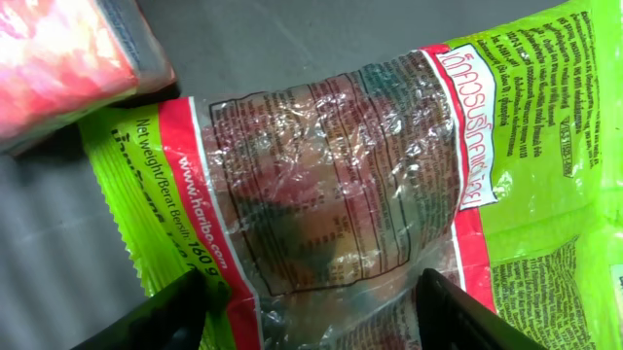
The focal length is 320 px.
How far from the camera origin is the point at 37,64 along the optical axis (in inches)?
2.80

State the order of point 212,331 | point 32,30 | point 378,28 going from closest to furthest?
point 32,30 < point 212,331 < point 378,28

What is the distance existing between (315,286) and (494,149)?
0.065 meters

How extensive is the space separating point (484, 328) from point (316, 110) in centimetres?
6.2

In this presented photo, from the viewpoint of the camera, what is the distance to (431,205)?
89mm

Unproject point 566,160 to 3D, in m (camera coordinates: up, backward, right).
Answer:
(0.005, -0.096, 0.078)

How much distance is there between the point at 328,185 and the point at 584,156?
8.1cm

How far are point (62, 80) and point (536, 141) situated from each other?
12.7 cm

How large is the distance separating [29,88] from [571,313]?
0.560 feet

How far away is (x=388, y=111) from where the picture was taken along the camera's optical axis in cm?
8.6

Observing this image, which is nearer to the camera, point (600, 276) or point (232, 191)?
point (232, 191)

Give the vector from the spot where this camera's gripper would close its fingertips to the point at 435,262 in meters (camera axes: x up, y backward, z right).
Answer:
(0.007, -0.002, 0.039)

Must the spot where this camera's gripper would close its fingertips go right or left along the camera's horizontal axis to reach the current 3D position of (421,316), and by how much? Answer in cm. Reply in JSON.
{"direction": "right", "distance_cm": 3.3}

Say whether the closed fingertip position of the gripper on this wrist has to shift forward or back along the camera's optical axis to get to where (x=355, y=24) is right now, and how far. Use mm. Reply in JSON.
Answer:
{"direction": "forward", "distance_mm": 21}

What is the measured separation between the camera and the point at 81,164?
101 mm

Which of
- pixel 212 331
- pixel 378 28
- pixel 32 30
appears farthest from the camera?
pixel 378 28

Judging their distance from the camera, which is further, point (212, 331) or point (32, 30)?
point (212, 331)

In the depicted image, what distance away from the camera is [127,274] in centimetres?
10.6

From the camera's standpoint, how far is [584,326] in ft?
0.350

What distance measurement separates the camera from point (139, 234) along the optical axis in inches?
3.35

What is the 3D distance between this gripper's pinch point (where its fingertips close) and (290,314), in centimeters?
1.0

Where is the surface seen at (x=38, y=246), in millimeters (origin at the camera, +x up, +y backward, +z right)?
(-23, -101, -89)

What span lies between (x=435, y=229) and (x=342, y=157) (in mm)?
37

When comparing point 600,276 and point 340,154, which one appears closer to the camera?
point 340,154

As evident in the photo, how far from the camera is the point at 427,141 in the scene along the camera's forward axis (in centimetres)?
8.6

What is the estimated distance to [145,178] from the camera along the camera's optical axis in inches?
3.11

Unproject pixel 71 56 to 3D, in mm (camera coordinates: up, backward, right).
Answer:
(27, -71, -55)
